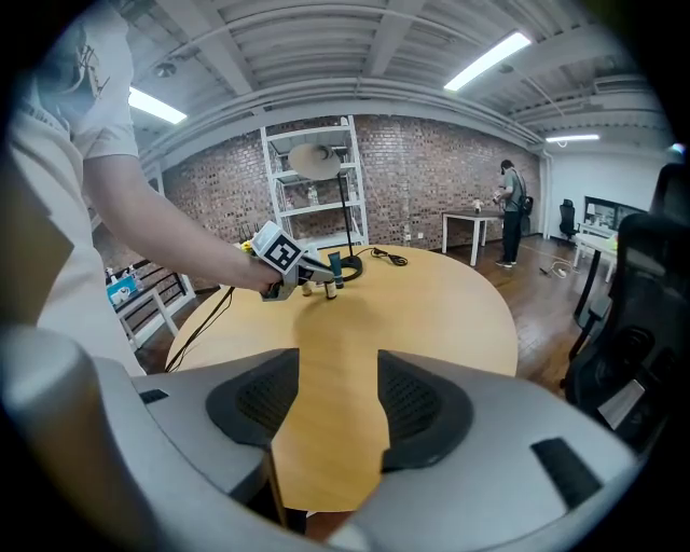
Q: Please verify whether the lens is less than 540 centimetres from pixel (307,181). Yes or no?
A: yes
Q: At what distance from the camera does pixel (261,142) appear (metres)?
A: I'd say 1.900 metres.
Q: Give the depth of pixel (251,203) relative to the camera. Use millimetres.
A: It's about 2199 millimetres away.
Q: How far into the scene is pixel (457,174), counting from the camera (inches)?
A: About 89.7 inches.
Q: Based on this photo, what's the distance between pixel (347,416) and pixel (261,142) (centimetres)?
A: About 297.4 centimetres, straight-line.
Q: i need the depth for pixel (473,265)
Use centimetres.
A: Around 204.8 centimetres.
